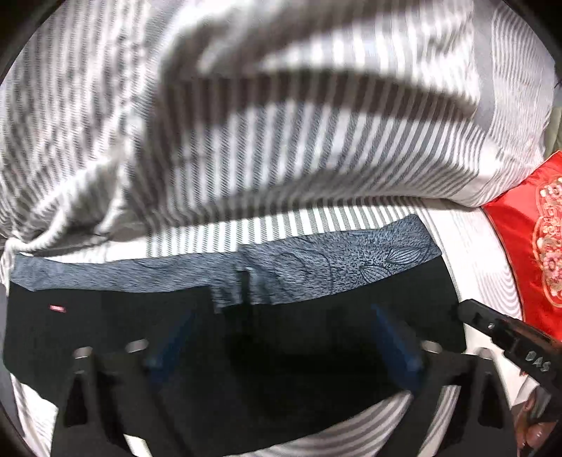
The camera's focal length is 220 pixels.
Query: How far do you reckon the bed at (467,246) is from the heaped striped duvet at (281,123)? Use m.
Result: 0.346 m
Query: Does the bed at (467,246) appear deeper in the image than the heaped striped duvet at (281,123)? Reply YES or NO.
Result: YES
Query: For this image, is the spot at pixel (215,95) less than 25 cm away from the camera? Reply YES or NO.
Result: YES
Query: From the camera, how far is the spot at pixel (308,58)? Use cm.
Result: 10.7 cm
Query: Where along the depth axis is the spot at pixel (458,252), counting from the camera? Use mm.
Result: 256 mm
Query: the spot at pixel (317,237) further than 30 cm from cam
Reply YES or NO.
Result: NO
